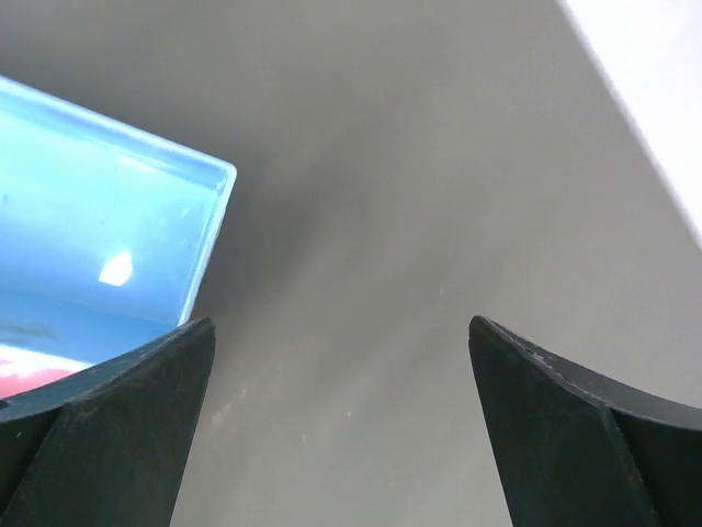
The surface at (x=591, y=489) — depth?
A. 6 inches
B. 3 inches
Answer:
B
distance camera the surface at (x=293, y=332)
A. 9 inches
B. 17 inches
Answer:
A
I'm wondering how far the surface at (x=374, y=360) is from the surface at (x=139, y=144).
A. 11 inches
B. 6 inches
Answer:
B
Looking at this photo, is the surface at (x=139, y=144) or the surface at (x=371, y=269) farther from where the picture was taken?
A. the surface at (x=139, y=144)
B. the surface at (x=371, y=269)
Answer:
B
Compute the depth of the surface at (x=12, y=183) in camera coordinates.
A. 7 inches
B. 4 inches
C. 10 inches
Answer:
A
what is distance of the surface at (x=514, y=67) to the camera
A. 3 inches
B. 5 inches
C. 7 inches
D. 10 inches
Answer:
D
The surface at (x=374, y=360) closer than 6 inches to the lens?
A. No
B. Yes
Answer:
A
